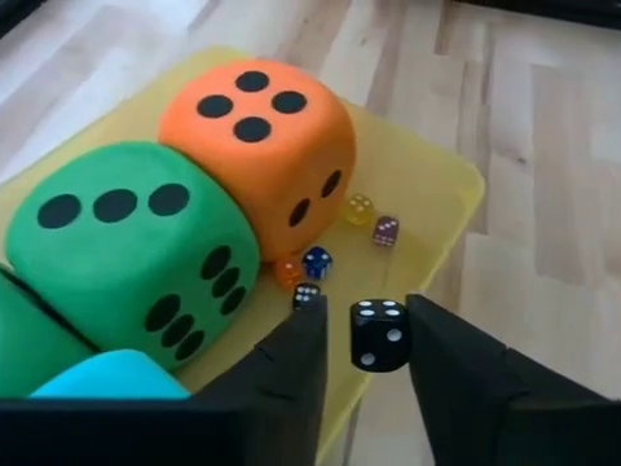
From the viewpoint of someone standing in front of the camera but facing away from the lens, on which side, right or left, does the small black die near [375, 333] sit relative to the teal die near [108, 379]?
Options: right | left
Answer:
right
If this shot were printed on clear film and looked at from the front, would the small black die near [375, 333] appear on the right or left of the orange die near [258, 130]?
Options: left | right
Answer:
right
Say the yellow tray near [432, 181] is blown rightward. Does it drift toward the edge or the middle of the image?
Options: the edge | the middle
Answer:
the edge
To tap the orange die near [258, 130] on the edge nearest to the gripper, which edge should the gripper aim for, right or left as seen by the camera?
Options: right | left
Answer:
right
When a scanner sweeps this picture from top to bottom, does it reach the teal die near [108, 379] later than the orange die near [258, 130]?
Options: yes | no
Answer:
yes
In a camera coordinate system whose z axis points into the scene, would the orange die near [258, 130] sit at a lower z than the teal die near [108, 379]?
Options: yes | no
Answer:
no
